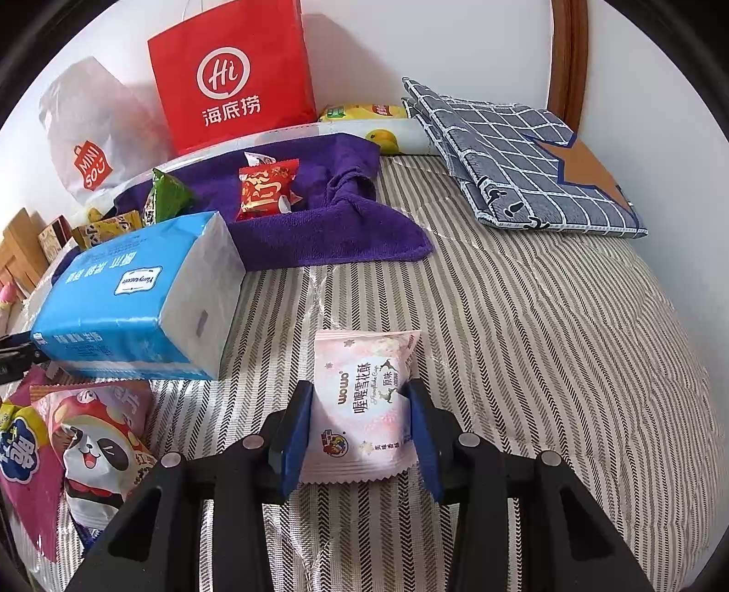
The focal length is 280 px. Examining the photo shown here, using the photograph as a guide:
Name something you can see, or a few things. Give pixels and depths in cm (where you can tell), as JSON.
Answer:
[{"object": "pink snack packet", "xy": [365, 401], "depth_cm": 10.2}, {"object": "white plastic bag", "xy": [90, 135]}, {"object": "towel", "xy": [319, 227], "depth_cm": 17.0}, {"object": "red packet", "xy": [266, 190], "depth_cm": 20.4}, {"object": "red paper bag", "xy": [232, 76]}, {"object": "checked cloth", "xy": [521, 154], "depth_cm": 27.0}]

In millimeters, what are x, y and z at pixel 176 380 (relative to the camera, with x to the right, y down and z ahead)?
(-105, 46, 128)

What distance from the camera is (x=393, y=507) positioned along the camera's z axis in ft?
0.287

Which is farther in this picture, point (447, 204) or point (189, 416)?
point (447, 204)

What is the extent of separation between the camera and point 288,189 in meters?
0.219

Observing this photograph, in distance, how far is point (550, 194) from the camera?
21.4 centimetres

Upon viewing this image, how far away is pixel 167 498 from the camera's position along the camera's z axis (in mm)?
43

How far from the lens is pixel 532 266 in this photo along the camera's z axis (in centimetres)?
18.6

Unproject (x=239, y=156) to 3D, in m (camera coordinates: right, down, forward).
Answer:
(-0.158, -0.182, 0.305)

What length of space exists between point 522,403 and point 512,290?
0.260 ft

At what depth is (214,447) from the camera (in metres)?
0.104

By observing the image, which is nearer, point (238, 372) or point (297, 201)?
point (238, 372)

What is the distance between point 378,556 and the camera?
0.073 meters

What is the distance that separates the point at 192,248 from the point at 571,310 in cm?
23.0

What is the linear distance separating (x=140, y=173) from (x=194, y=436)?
1.496 ft

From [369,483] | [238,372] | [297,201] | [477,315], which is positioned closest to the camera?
[369,483]

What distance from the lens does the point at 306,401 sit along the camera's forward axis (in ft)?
0.325

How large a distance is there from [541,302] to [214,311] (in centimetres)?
19.6
